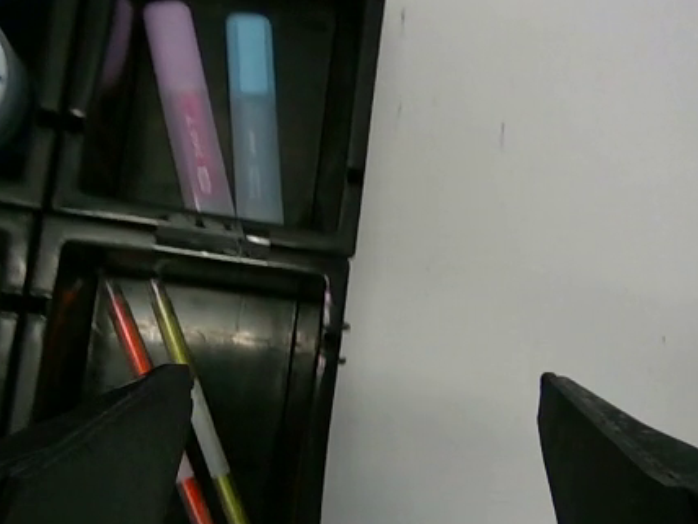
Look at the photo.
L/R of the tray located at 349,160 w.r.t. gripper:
Left
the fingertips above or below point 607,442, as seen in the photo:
Above
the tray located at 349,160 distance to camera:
0.271 m
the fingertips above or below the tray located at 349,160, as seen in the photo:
Below
